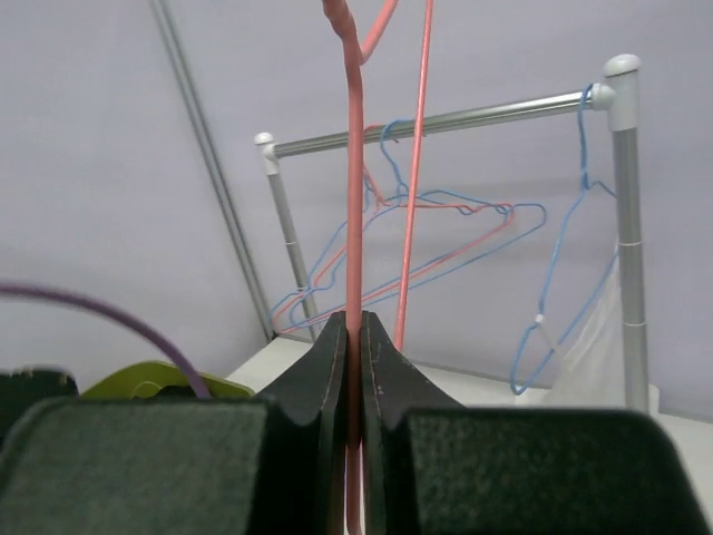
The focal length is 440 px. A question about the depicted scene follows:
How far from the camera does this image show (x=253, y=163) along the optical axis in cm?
97.5

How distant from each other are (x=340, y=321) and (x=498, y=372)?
779 mm

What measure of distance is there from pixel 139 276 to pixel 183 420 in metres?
0.98

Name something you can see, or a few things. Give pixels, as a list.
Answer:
- pink wire (354,168)

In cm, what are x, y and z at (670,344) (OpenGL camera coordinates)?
(46.9, -10.8, -64.6)

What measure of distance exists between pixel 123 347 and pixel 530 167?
83.7 cm

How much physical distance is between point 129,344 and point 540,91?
2.890 feet

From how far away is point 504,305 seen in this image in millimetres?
774

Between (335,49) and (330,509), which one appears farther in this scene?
(335,49)

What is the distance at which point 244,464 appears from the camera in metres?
0.03

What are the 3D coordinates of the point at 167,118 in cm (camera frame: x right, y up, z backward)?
(-41.2, 33.5, -93.6)

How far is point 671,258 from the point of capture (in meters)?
0.60

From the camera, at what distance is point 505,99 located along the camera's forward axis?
2.065 feet

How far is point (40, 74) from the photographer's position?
0.74 metres

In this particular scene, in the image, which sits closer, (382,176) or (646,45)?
(646,45)

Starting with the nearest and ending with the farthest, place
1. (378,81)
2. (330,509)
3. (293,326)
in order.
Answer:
(330,509) → (378,81) → (293,326)

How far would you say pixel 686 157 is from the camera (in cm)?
54.3

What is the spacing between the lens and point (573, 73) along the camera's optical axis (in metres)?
0.57
